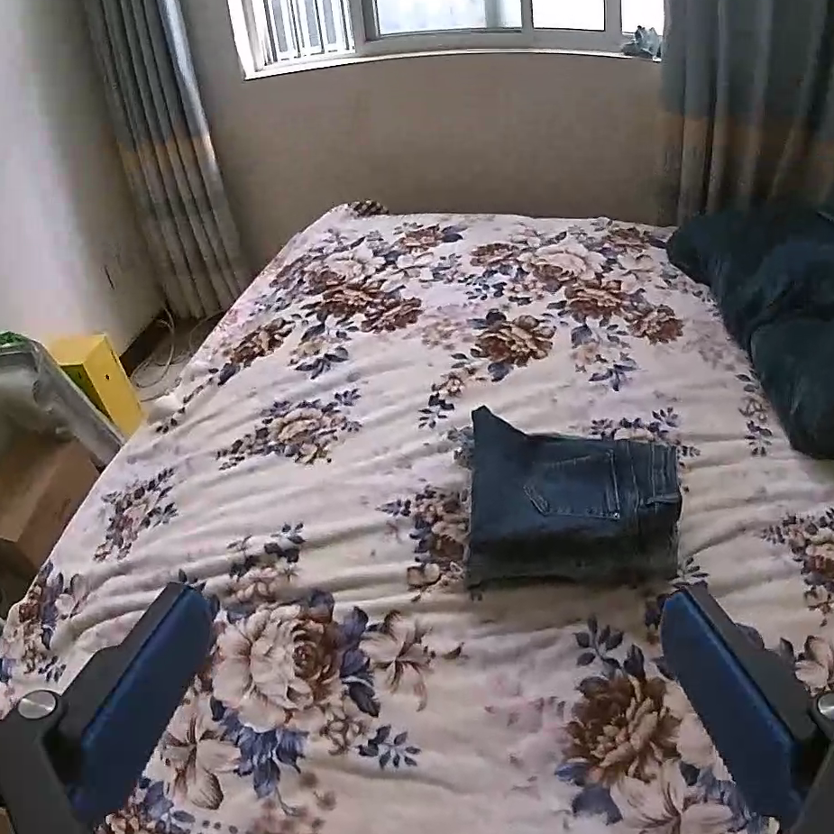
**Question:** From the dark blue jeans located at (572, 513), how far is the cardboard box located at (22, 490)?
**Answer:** Roughly 127.9 cm in a straight line.

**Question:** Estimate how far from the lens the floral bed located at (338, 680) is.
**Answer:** Looks like 54.6 cm.

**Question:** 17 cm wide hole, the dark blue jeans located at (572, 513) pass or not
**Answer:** no

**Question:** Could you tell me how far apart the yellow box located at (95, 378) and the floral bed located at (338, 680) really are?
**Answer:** Close to 118.4 cm.

